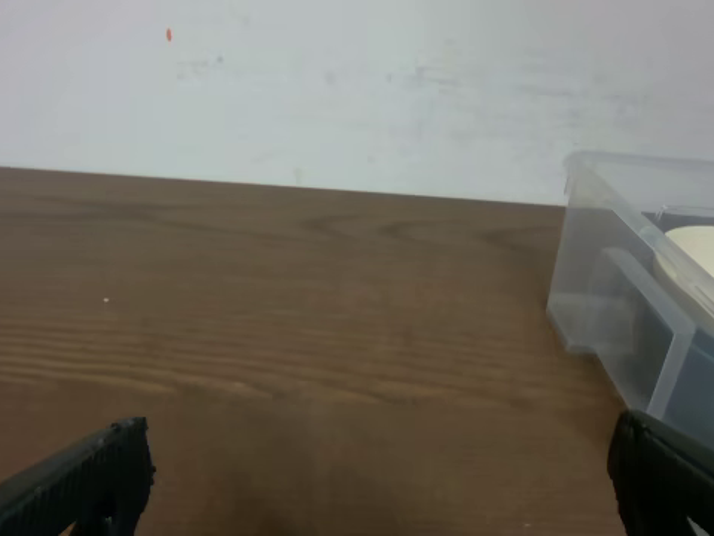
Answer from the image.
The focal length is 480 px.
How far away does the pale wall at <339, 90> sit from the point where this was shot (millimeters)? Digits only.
554
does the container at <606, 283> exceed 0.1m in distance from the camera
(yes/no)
Yes
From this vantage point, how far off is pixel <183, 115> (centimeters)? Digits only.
57.4
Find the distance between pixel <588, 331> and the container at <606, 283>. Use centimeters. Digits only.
5.2
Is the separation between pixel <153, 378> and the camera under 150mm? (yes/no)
No
